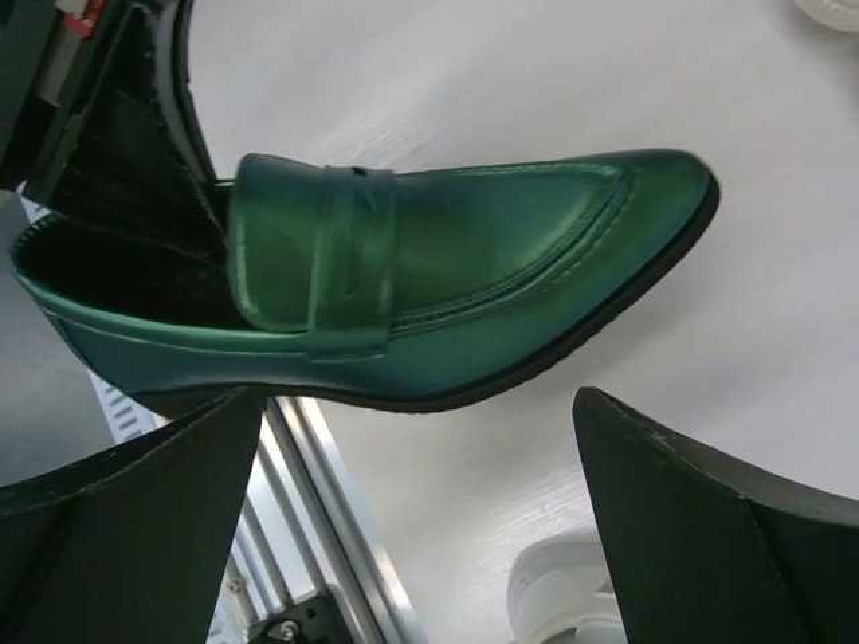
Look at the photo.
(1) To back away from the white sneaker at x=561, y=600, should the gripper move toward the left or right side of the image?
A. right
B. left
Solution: B
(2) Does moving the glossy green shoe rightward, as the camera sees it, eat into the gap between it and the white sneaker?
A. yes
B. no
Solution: A
